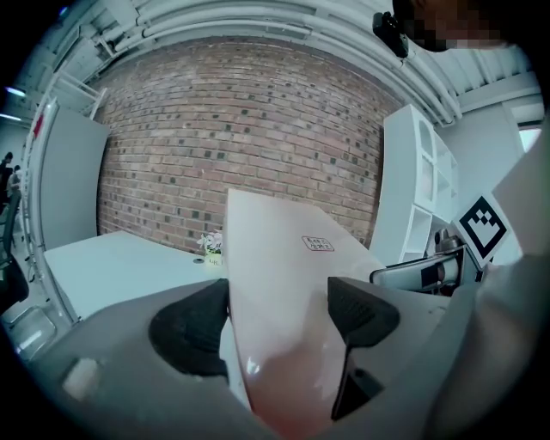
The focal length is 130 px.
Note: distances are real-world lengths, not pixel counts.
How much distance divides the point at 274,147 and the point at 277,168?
0.121 metres

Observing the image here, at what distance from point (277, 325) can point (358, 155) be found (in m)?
1.000

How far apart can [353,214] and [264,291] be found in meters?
0.874

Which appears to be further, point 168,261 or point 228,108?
point 228,108

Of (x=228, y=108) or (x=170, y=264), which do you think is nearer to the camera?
(x=170, y=264)

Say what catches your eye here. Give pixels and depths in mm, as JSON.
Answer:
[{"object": "folder", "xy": [284, 257], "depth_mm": 109}, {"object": "brick wall", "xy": [241, 120], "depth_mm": 630}]

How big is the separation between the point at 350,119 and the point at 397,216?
708 mm

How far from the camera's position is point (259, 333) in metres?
0.063

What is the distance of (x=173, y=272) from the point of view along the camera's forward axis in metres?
0.458

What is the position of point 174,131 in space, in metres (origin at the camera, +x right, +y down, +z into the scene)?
(-0.629, -0.536, 0.585)

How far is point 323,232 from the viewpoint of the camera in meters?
0.148

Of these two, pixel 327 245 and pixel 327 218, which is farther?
pixel 327 218

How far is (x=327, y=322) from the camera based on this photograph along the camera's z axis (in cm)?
7.6

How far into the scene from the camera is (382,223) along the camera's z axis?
68.3 cm

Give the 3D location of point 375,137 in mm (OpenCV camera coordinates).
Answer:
(742, -601, 740)

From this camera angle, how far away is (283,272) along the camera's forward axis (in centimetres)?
9.9

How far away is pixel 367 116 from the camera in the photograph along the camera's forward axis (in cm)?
71.2

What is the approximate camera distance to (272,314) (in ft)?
0.243
